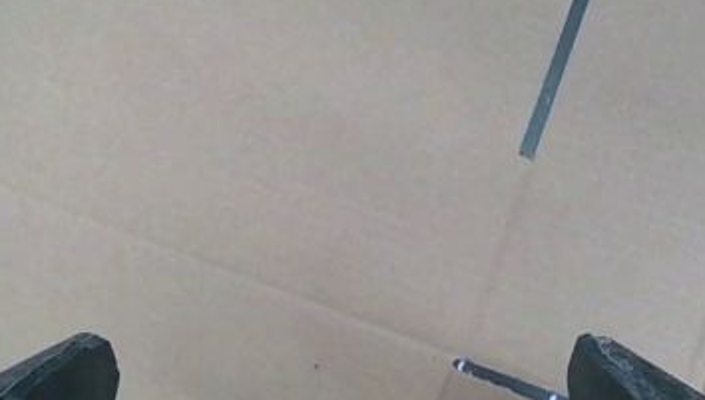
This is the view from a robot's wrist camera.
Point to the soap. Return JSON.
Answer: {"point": null}
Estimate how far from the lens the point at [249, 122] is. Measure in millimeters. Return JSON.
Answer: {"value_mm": 259}
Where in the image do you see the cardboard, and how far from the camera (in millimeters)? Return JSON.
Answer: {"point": [194, 126], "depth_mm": 261}
